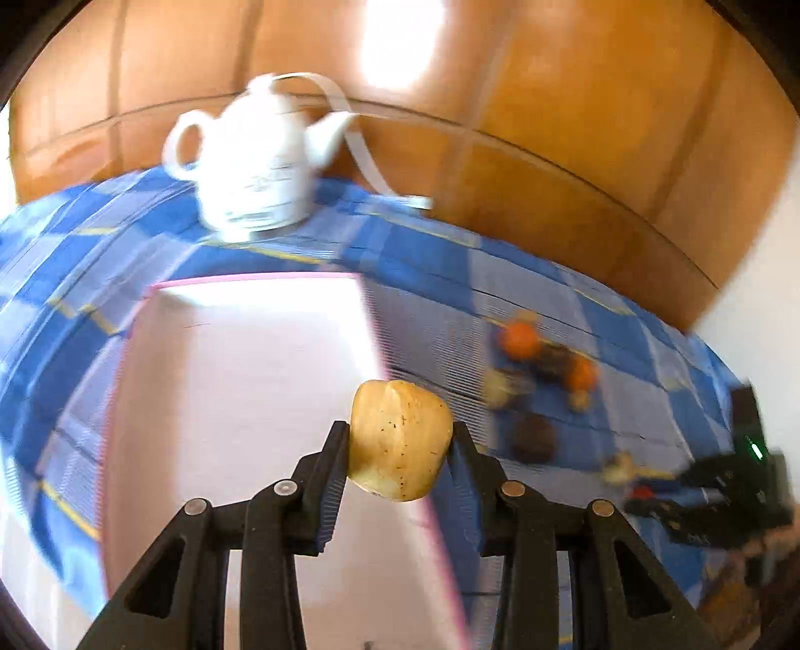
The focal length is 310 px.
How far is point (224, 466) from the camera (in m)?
0.16
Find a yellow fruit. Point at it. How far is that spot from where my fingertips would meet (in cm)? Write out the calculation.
Where the fingertips would meet: pixel (396, 428), depth ≈ 13.1 cm
Yellow fruit: pixel (397, 445), depth ≈ 10.0 cm
Ahead = object depth - fingertip depth = 10.0 - 13.1 = -3.1 cm
Right of the fingertips ≈ 0.0 cm
Down from the fingertips ≈ -0.2 cm
Distance = √(ahead² + right² + down²) = √((-3.1)² + 0.0² + (-0.2)²) = 3.1 cm
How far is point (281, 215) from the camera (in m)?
0.32
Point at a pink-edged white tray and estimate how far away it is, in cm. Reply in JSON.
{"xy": [241, 380], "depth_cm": 19.9}
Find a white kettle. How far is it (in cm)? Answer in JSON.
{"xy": [251, 165], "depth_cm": 25.2}
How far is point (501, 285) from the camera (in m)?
0.38
